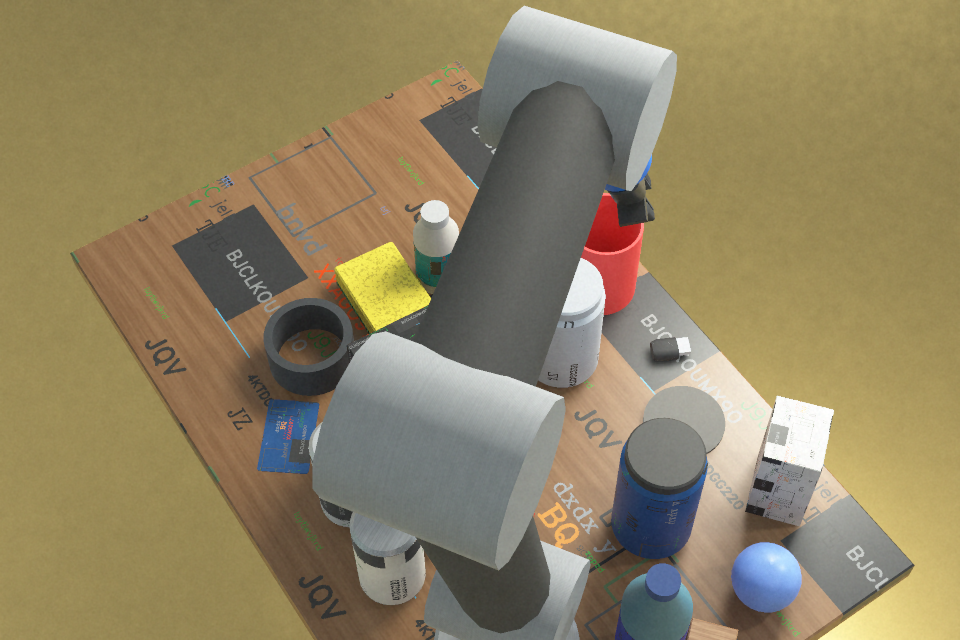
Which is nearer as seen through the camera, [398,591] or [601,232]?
[398,591]

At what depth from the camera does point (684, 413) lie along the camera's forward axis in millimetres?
1543

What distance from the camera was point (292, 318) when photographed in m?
1.581

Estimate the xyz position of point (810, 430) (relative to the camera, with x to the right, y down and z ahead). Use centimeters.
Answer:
(31.7, 10.6, 139.9)

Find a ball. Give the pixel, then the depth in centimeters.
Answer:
[766,577], 137.6 centimeters

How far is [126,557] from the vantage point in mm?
2455

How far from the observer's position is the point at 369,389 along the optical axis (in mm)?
809

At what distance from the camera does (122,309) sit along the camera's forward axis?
1.626m

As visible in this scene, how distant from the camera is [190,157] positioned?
293.6cm

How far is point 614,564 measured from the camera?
145.3cm

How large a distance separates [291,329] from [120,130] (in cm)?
153.1

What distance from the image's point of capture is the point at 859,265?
2.776m

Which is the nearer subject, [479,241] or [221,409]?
[479,241]

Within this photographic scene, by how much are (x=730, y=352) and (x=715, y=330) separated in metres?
0.053

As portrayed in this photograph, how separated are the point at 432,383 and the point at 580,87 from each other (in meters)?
0.292

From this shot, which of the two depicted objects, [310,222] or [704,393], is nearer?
[704,393]

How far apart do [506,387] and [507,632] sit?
465 mm

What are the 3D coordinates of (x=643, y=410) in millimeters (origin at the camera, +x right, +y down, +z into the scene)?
(174, 96, 1550)
